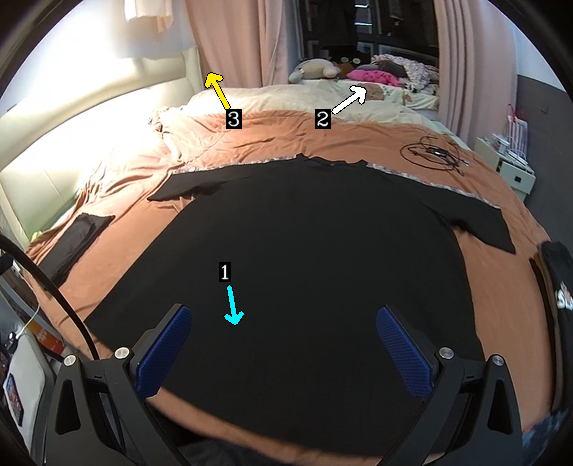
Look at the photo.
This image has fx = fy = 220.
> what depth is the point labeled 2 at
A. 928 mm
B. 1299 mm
B
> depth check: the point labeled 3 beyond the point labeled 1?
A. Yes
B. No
A
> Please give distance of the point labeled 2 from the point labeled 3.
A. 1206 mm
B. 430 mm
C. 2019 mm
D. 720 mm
A
